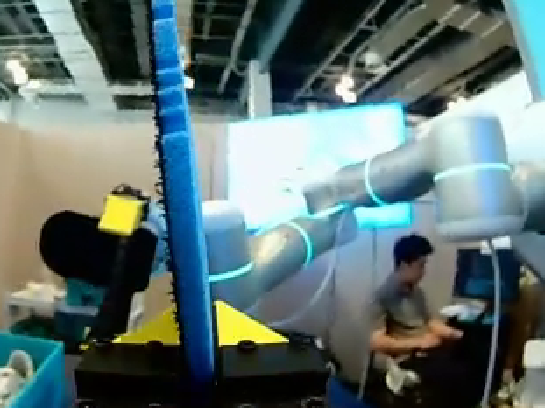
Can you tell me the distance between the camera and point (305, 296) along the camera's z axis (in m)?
2.30

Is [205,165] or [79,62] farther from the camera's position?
[79,62]

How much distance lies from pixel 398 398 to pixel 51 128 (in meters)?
2.96

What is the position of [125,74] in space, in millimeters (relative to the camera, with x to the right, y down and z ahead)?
(-3014, -2690, 6927)

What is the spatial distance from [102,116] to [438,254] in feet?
22.16

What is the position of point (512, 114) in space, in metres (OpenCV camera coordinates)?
(2.193, -0.699, 2.750)

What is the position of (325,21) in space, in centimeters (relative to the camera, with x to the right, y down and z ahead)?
(105.4, -320.3, 605.5)

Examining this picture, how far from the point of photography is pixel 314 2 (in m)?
5.58

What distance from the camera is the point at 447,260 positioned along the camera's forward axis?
255.0 centimetres

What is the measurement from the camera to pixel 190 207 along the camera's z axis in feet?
0.25

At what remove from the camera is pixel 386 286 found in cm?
205.5

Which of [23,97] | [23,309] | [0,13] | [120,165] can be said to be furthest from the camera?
[23,97]

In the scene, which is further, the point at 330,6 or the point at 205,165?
the point at 330,6

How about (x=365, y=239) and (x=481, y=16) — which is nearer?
(x=365, y=239)

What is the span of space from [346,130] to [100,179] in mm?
1635

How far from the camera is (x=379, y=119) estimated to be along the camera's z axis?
1877 millimetres

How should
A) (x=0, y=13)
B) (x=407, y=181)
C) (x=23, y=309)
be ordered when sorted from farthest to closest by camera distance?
(x=0, y=13), (x=23, y=309), (x=407, y=181)

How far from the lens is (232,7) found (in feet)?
18.79

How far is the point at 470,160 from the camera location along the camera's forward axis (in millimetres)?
446

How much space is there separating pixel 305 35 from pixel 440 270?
208.89 inches

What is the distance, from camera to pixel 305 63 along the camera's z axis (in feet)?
23.04

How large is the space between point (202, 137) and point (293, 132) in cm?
69.3

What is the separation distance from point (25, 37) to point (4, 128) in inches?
189.11
